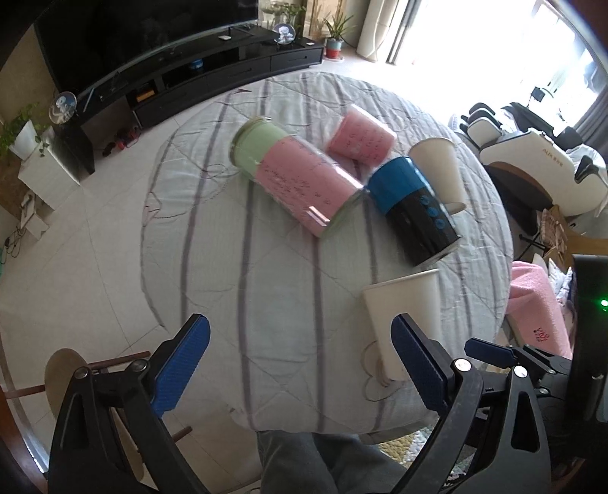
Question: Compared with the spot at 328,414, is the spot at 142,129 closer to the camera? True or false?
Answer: False.

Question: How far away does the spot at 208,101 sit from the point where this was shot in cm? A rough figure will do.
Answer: Approx. 128 centimetres.

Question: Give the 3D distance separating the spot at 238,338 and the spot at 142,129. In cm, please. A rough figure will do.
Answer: Approx. 159 centimetres.

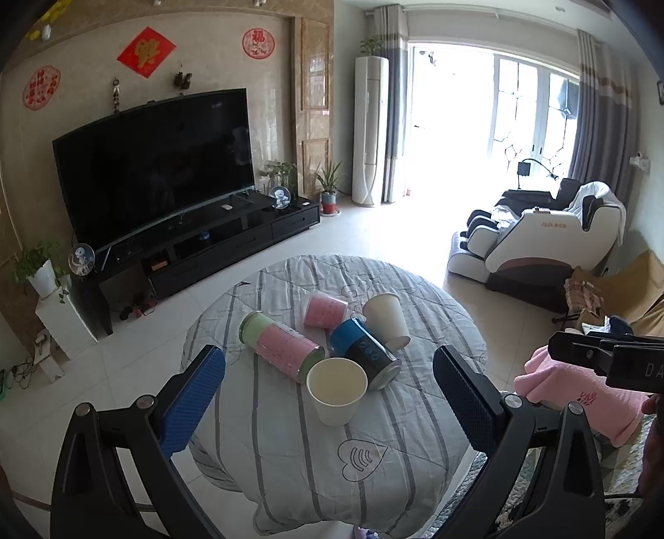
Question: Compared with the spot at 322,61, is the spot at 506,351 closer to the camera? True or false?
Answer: True.

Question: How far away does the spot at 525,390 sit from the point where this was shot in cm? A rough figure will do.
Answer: Approx. 60 centimetres.

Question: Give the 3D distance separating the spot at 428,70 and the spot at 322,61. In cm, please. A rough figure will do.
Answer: Approx. 137 centimetres.

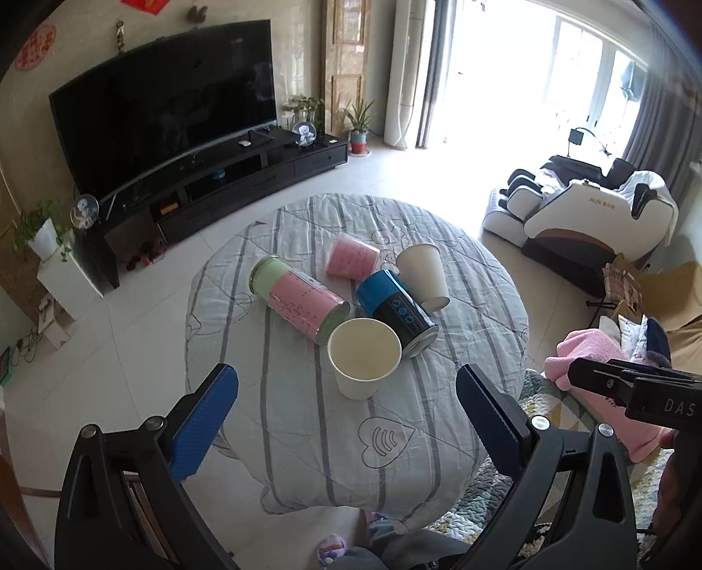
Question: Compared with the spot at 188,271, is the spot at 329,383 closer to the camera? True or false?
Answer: True.

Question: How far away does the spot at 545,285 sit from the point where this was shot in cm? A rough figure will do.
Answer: Approx. 140 centimetres.

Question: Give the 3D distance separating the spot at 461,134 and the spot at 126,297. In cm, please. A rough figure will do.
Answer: Approx. 357 centimetres.

